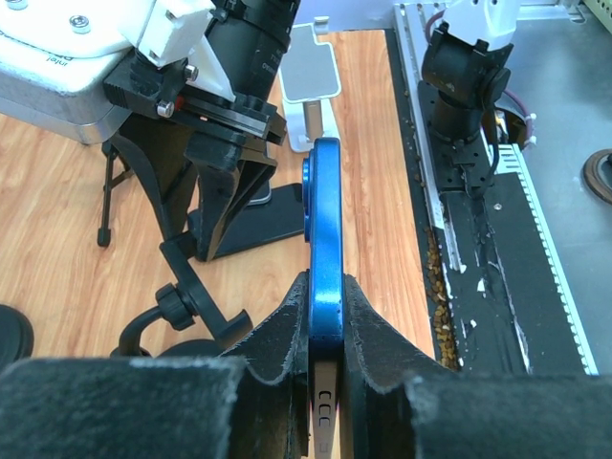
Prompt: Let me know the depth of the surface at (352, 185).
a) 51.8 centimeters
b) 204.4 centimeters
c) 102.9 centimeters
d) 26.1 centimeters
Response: a)

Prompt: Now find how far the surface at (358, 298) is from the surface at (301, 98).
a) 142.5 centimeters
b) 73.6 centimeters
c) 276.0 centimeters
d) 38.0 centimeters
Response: d)

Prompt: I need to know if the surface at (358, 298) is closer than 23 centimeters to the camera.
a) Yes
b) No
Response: a)

